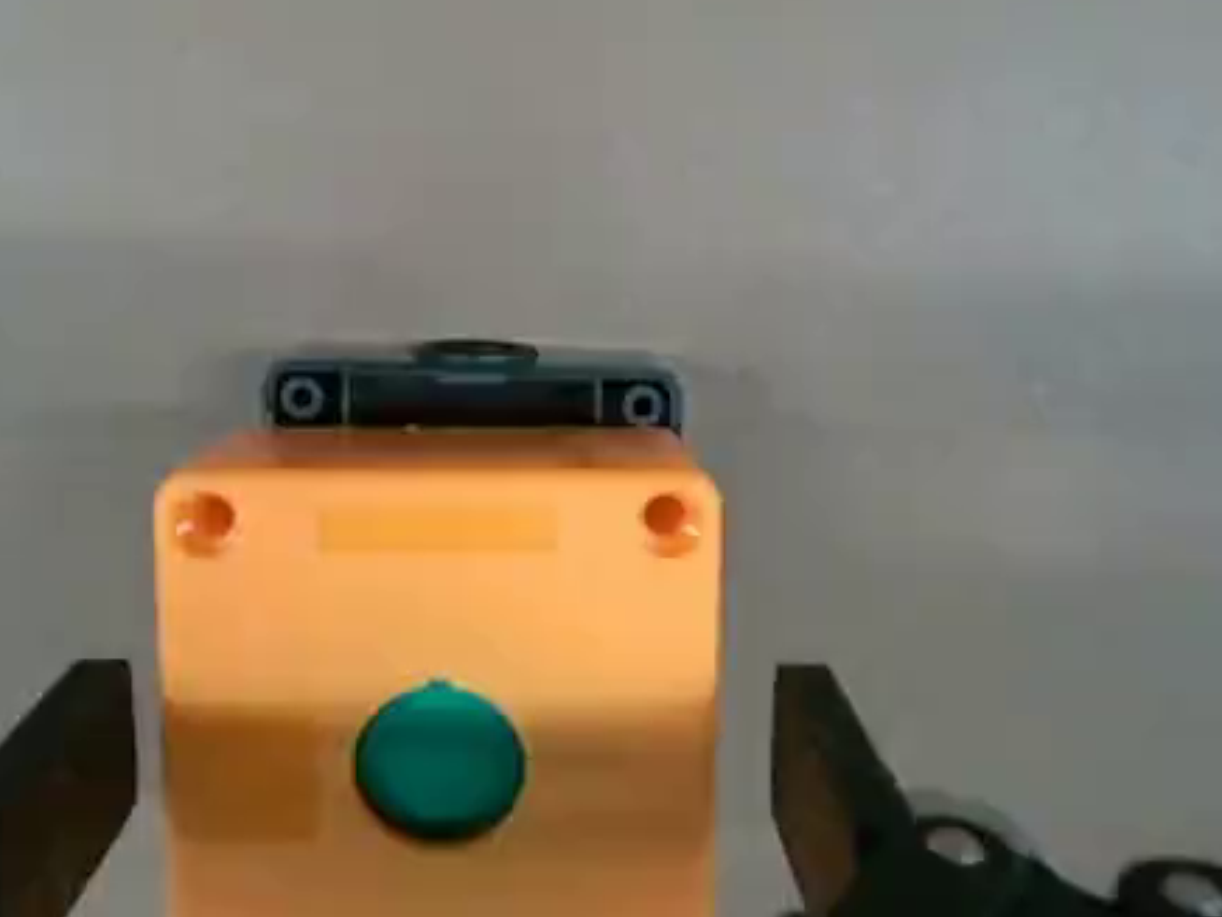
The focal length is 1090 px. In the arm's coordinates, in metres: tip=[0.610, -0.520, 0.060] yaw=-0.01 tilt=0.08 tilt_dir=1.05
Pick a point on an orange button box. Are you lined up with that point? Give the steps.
Orange button box: pixel (435, 567)
Going straight down, the gripper lands at: (460, 679)
Gap right in the image ≈ -0.002 m
Gap up in the image ≈ 0.023 m
Image right, in the arm's axes = (cos(yaw), sin(yaw)) = (cos(-0.01), sin(-0.01)) = (1.000, -0.010)
Image up, in the arm's axes = (-sin(yaw), cos(yaw)) = (0.010, 1.000)
Move = gap right · image right + gap up · image up = -0.002 · (1.000, -0.010) + 0.023 · (0.010, 1.000) = (-0.002, 0.023) m
New position = tip + move = (0.610, -0.520) + (-0.002, 0.023) = (0.608, -0.497) m
Length of the move = √((-0.002)² + 0.023²) = 0.023 m
Lined up (within 0.02 m)? 0.023 ≥ 0.02, so no
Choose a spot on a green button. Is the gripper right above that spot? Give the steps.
Green button: pixel (441, 758)
Going straight down, the gripper lands at: (460, 679)
Gap right in the image ≈ -0.002 m
Gap up in the image ≈ -0.001 m
Image right, in the arm's axes = (cos(yaw), sin(yaw)) = (cos(-0.01), sin(-0.01)) = (1.000, -0.010)
Image up, in the arm's axes = (-sin(yaw), cos(yaw)) = (0.010, 1.000)
Move = gap right · image right + gap up · image up = -0.002 · (1.000, -0.010) + (-0.001) · (0.010, 1.000) = (-0.002, -0.001) m
New position = tip + move = (0.610, -0.520) + (-0.002, -0.001) = (0.608, -0.521) m
Length of the move = √((-0.002)² + (-0.001)²) = 0.002 m
Lined up (within 0.02 m)? 0.002 < 0.02, so yes
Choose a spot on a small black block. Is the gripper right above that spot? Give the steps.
Small black block: pixel (472, 399)
Going straight down, the gripper lands at: (460, 679)
Gap right in the image ≈ 0.002 m
Gap up in the image ≈ 0.037 m
Image right, in the arm's axes = (cos(yaw), sin(yaw)) = (cos(-0.01), sin(-0.01)) = (1.000, -0.010)
Image up, in the arm's axes = (-sin(yaw), cos(yaw)) = (0.010, 1.000)
Move = gap right · image right + gap up · image up = 0.002 · (1.000, -0.010) + 0.037 · (0.010, 1.000) = (0.002, 0.037) m
New position = tip + move = (0.610, -0.520) + (0.002, 0.037) = (0.612, -0.483) m
Length of the move = √(0.002² + 0.037²) = 0.037 m
Lined up (within 0.02 m)? 0.037 ≥ 0.02, so no
